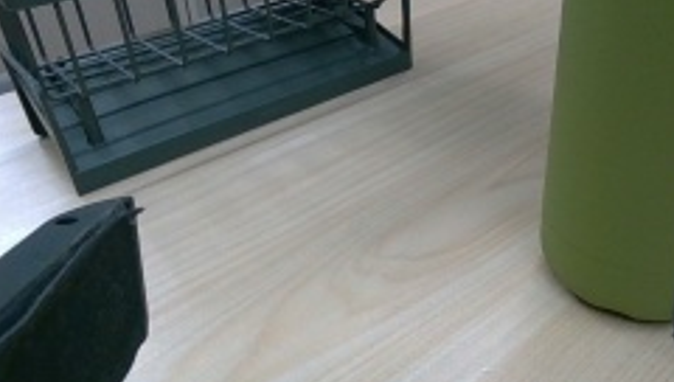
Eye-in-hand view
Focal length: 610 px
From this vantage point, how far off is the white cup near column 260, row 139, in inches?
not in frame
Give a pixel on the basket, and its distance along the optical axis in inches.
column 189, row 51, 15.4 in
